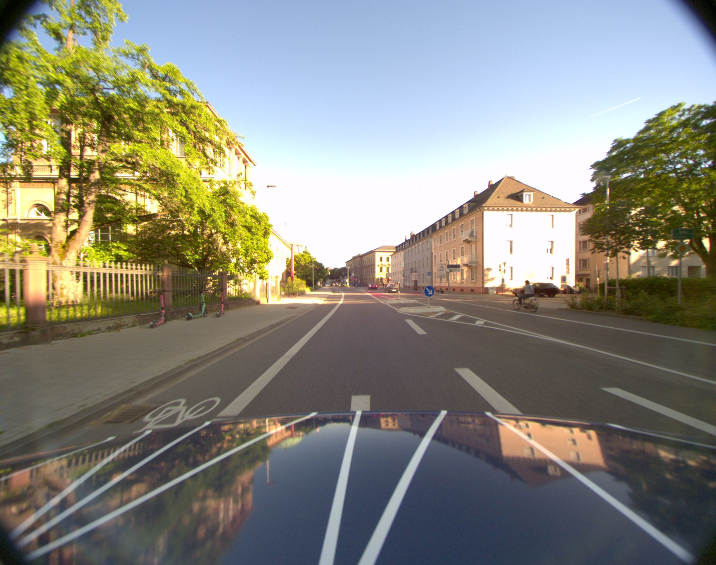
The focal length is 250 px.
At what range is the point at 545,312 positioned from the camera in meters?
12.0

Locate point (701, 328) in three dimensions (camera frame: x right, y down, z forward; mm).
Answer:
(11308, 1416, 8311)

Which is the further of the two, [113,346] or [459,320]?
[459,320]

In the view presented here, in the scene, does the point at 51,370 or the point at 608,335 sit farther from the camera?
the point at 608,335

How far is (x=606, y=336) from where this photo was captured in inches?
296

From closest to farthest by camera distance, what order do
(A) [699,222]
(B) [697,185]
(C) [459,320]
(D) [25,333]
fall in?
1. (D) [25,333]
2. (C) [459,320]
3. (A) [699,222]
4. (B) [697,185]

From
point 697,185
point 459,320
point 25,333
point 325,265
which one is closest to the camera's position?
point 25,333

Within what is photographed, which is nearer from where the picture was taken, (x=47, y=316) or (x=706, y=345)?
(x=47, y=316)

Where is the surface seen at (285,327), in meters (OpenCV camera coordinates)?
(-2.99, 1.69, 10.17)

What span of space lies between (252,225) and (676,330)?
18851 mm

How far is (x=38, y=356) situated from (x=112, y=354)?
1328mm

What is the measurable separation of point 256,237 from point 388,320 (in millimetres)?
9469

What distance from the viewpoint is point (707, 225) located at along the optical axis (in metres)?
14.9

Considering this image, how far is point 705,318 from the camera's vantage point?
8.44 meters

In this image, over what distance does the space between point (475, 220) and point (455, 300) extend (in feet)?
57.9

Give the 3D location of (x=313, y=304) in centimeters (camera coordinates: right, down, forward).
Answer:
(-345, 146, 1874)

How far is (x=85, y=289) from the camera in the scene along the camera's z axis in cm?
686

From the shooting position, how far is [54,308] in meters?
6.15

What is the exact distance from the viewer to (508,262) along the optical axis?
106 ft

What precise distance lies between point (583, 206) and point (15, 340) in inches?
2115

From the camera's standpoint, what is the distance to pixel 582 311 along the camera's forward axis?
43.8 ft

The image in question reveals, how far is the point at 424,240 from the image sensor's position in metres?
55.7

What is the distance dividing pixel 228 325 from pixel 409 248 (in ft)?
205
